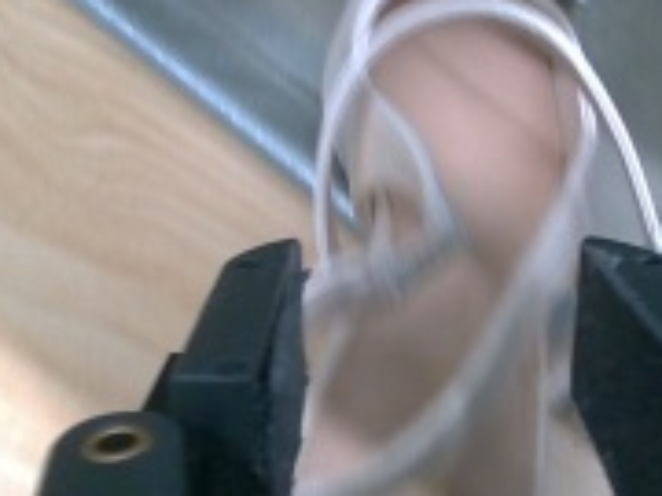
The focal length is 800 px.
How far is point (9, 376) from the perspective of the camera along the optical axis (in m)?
0.207

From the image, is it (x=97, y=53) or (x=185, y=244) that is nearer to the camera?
(x=185, y=244)

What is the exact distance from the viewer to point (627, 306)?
83 millimetres

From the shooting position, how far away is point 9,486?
0.646 ft

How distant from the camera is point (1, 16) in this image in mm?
248

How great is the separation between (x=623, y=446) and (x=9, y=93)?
20.9 cm

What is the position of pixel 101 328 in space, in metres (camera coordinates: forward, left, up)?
(0.214, 0.060, -0.021)

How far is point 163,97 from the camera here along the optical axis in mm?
243

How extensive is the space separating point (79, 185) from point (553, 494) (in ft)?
0.509

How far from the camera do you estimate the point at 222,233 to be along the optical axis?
0.228 meters

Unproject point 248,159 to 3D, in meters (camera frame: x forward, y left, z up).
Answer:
(0.238, 0.024, 0.026)

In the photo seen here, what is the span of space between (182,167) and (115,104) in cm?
2.9

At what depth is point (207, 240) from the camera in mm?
227

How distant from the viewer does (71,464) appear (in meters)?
0.066

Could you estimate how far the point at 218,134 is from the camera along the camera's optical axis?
0.788 feet

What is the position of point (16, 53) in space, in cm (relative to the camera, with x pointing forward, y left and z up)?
(24.4, 9.4, 5.8)

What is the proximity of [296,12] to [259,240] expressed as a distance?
0.079m

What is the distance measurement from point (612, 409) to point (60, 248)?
17.1 cm

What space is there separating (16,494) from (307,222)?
0.103 m
